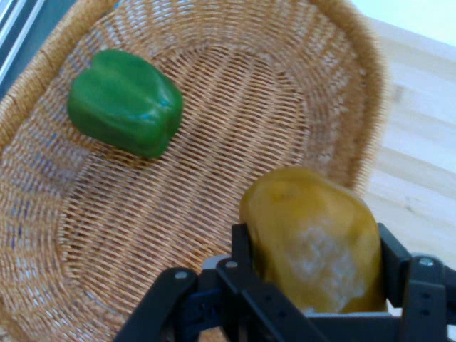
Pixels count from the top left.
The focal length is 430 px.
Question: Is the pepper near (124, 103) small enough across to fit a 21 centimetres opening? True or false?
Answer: true

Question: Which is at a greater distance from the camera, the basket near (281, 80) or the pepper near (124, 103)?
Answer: basket

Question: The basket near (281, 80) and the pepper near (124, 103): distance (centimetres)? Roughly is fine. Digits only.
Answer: 15

